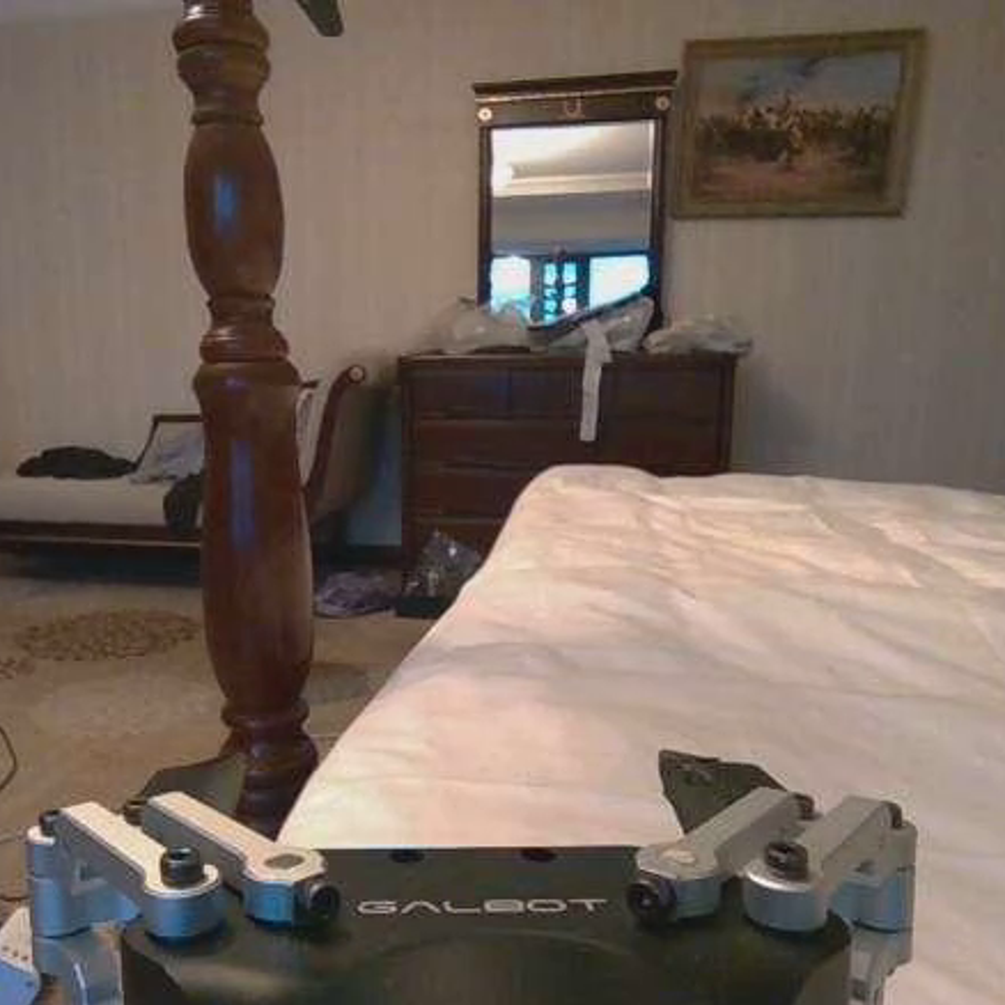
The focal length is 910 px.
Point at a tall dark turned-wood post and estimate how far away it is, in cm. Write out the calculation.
Location: (255, 538)
Opposite edges: (205, 418), (295, 414)
Size in the image = √((295 - 205)² + (418 - 414)²) = 90 px
True size ≈ 7.4 cm
Distance = focal length × true size / size in the image = 910 × 7.4 / 90 = 74.8 cm
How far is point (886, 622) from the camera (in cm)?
71.8
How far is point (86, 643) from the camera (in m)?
2.793
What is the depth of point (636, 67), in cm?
333.3
